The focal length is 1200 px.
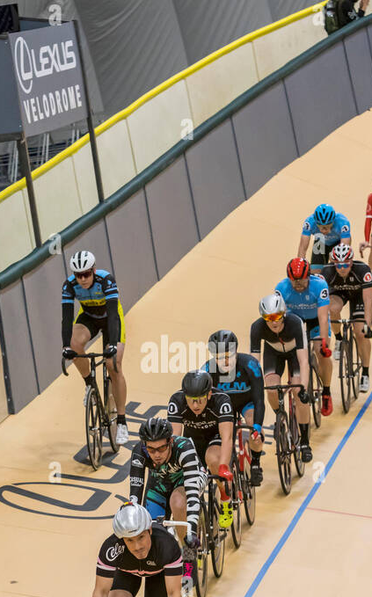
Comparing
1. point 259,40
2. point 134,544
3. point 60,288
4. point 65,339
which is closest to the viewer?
point 134,544

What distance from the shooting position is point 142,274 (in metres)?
13.5

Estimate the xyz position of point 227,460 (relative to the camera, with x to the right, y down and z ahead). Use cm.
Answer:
(26, 102, 746)

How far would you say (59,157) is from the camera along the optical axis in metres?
13.0

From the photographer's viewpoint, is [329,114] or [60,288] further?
[329,114]

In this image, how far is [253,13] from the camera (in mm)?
31112

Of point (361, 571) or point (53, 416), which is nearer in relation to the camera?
point (361, 571)

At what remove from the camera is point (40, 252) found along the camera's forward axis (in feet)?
38.1

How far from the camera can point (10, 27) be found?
18752mm

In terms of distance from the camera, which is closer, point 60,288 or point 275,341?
point 275,341

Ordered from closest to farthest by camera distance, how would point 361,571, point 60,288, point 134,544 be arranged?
1. point 134,544
2. point 361,571
3. point 60,288

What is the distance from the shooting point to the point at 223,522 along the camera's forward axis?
25.3ft

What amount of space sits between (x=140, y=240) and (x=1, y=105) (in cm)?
276

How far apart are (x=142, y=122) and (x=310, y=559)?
7.22 m

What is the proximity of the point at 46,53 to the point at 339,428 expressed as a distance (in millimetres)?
4803

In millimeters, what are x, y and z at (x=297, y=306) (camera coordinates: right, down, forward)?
(907, 66, 9731)

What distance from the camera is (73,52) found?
505 inches

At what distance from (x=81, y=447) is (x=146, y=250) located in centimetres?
389

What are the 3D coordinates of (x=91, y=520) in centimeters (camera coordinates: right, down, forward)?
(-72, 167, 893)

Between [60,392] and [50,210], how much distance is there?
226cm

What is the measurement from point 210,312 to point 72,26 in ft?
10.8

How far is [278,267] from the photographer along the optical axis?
1391 centimetres

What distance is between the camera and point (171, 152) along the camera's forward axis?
47.5 feet
